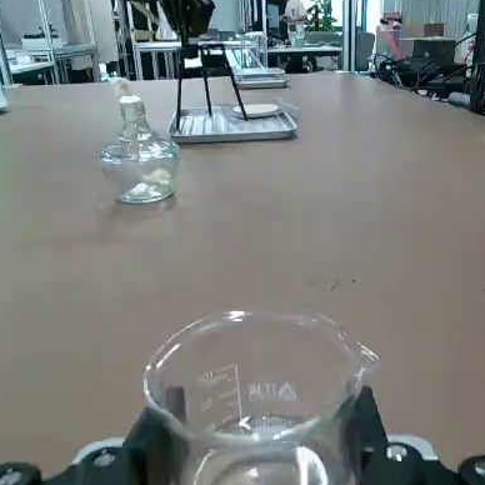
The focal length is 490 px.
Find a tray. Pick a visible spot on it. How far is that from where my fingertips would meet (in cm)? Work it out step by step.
Where the fingertips would meet: pixel (267, 402), depth ≈ 15.6 cm
Tray: pixel (201, 128), depth ≈ 76.5 cm
Forward = object depth - fingertip depth = 76.5 - 15.6 = 60.9 cm
Right of the fingertips ≈ -13.7 cm
Down from the fingertips ≈ -22.1 cm
Distance = √(forward² + right² + down²) = √(60.9² + (-13.7)² + (-22.1)²) = 66.2 cm
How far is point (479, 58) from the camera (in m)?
1.35
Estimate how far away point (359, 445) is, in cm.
11.4
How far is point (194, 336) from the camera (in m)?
0.19
